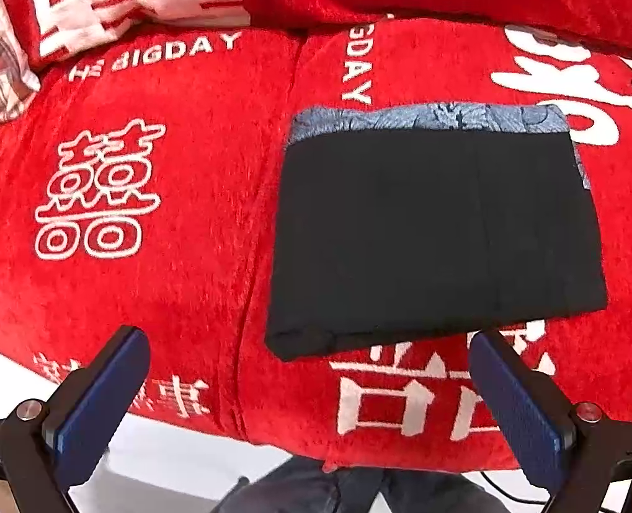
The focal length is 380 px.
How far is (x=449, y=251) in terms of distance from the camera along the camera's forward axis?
0.270 metres

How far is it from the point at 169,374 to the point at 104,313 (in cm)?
10.0

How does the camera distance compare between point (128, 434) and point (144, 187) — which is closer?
point (144, 187)

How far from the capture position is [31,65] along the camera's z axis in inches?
16.96

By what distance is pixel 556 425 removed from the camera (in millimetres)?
67

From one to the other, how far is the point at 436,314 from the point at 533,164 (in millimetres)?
151

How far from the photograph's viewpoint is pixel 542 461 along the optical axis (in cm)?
6.8

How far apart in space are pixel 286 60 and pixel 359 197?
26.1 cm

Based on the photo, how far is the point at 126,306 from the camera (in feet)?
1.226

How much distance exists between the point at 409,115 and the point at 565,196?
15.2 cm

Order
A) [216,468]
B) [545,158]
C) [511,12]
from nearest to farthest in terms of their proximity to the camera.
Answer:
[545,158] < [511,12] < [216,468]

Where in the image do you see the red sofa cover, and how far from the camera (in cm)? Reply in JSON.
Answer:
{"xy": [155, 291], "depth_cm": 37.3}

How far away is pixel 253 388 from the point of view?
0.362 meters

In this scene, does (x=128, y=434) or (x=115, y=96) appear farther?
(x=128, y=434)

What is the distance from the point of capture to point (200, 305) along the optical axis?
0.371 meters

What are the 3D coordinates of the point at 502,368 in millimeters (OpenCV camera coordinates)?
(51, 32, 94)

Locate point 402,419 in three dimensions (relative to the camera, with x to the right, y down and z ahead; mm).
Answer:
(80, 153, 327)

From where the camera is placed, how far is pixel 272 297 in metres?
0.290
